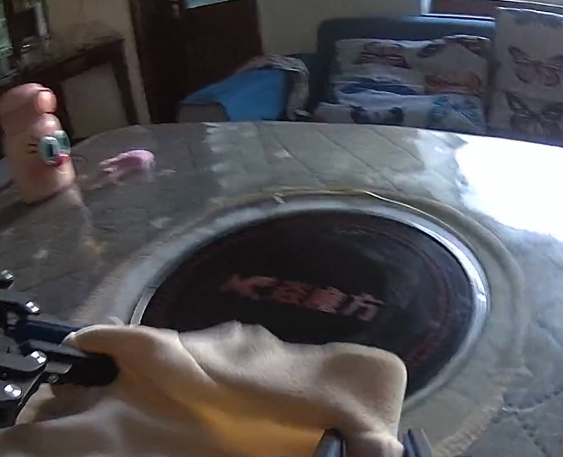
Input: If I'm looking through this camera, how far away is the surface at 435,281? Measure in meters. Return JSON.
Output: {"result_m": 0.332}
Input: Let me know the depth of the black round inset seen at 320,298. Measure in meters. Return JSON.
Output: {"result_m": 0.340}
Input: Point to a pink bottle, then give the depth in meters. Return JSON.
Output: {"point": [35, 143], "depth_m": 0.574}
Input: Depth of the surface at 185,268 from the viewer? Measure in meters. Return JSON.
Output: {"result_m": 0.413}
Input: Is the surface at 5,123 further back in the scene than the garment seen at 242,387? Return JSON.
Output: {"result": true}
